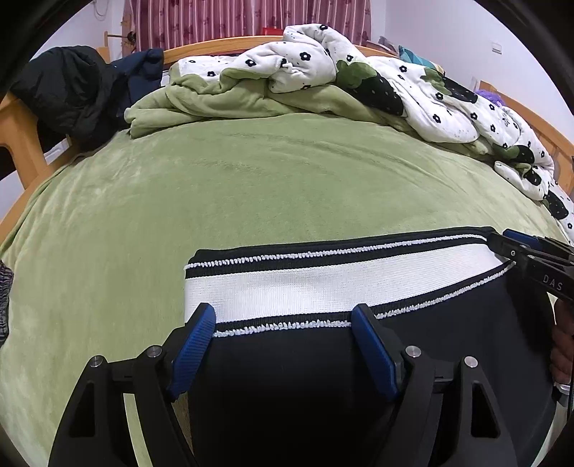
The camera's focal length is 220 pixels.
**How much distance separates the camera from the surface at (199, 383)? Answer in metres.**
Around 0.094 metres

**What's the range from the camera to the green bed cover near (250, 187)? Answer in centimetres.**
Around 25.4 centimetres

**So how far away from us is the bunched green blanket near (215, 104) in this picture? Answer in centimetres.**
Around 42.8 centimetres

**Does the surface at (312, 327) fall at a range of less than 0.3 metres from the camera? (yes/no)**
Yes

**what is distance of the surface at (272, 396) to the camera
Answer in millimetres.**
Around 91 millimetres

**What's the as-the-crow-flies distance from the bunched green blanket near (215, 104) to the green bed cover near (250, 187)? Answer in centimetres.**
Around 34.7 centimetres

